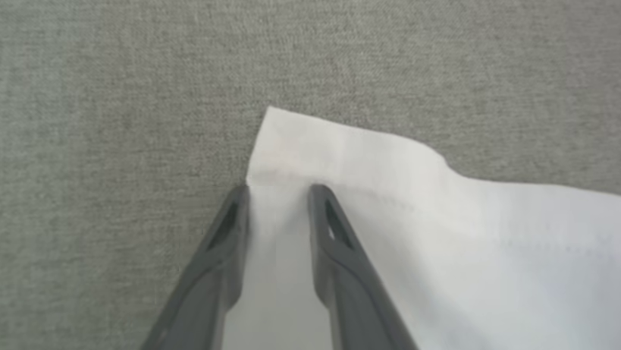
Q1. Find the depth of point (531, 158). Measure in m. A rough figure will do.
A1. approximately 0.12 metres

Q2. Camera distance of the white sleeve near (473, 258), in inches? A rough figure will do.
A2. approximately 4 inches

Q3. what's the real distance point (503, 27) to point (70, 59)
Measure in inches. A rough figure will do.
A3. approximately 6 inches

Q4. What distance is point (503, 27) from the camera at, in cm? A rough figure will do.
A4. approximately 14 centimetres

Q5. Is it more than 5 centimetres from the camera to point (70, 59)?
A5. yep

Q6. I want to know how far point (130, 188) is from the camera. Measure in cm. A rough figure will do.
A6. approximately 10 centimetres

